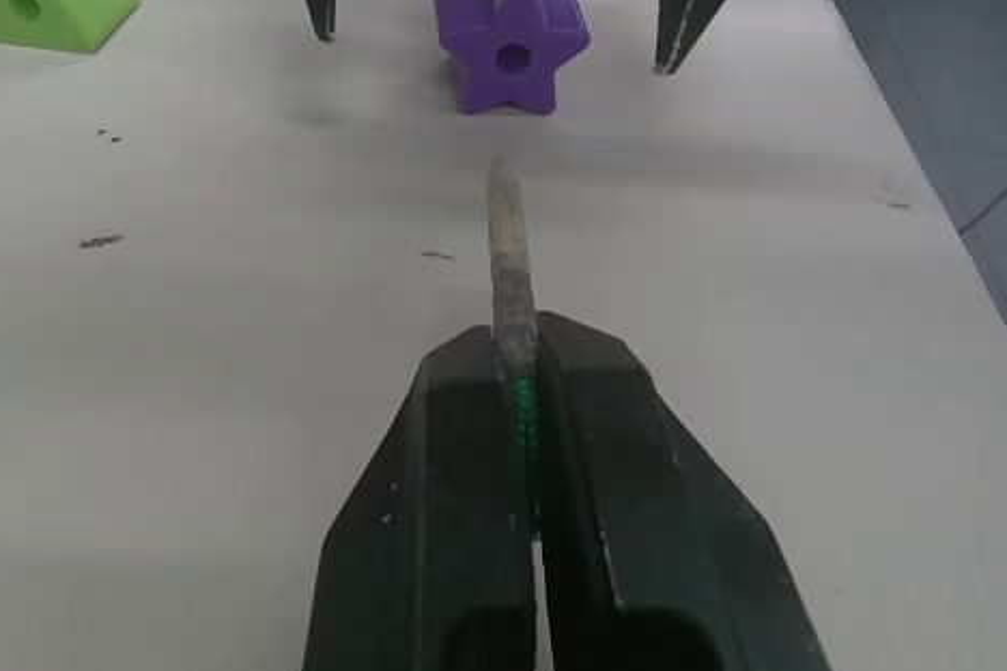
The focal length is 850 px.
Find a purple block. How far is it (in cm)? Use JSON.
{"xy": [508, 24], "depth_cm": 17.8}
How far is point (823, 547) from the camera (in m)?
0.116
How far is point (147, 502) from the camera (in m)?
0.119
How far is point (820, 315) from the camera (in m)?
0.150
